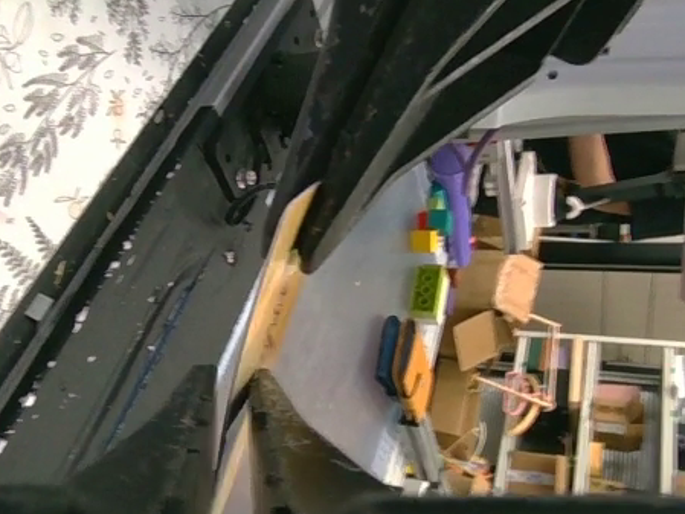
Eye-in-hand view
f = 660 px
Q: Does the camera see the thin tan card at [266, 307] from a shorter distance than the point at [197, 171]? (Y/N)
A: Y
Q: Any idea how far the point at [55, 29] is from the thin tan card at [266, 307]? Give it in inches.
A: 9 in
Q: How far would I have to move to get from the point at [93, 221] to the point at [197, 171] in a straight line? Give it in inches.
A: 4 in
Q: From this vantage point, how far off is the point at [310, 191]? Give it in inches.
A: 5 in
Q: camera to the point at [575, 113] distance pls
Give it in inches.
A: 17 in
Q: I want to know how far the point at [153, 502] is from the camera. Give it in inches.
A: 3 in
